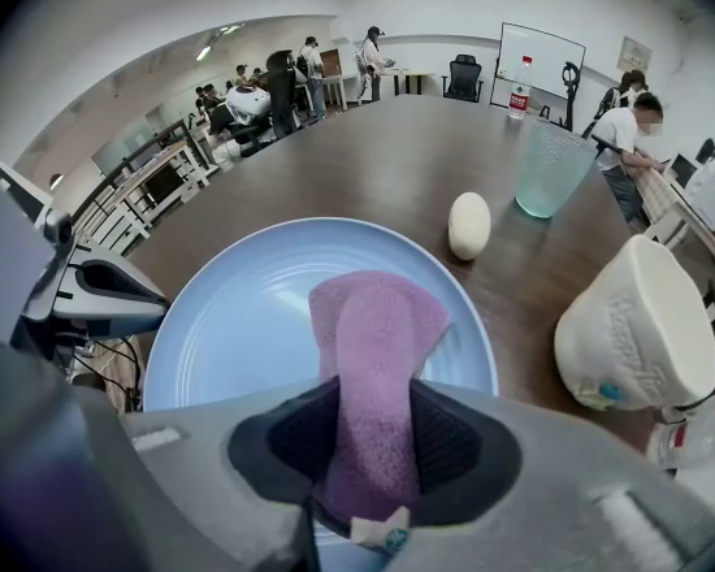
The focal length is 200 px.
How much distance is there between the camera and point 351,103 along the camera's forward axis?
350.4 centimetres

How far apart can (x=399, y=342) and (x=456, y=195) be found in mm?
213

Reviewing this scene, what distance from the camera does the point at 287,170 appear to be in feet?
1.076

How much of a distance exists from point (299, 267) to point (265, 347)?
0.075 m

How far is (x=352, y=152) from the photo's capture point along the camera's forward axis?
1.078 ft

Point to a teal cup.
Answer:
(551, 169)

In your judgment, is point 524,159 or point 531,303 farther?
point 524,159

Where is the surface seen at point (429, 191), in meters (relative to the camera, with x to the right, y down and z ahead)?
(0.092, -0.122, 0.229)

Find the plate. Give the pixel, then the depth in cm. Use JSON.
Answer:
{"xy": [233, 333], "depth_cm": 15.5}

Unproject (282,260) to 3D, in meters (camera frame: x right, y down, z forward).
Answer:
(-0.070, -0.023, 0.178)

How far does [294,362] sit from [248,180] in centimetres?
37.7

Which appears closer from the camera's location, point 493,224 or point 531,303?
point 531,303

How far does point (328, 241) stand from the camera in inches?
6.75

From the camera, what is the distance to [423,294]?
0.373 feet

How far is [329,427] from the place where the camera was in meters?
0.082

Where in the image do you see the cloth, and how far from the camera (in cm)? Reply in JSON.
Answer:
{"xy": [375, 333], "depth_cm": 10.0}

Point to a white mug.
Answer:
[635, 333]

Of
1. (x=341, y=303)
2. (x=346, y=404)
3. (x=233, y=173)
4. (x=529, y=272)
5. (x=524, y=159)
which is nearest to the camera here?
(x=346, y=404)

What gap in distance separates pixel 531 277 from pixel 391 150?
0.312 metres

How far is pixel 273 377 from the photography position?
0.133 meters

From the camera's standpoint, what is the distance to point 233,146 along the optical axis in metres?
1.442
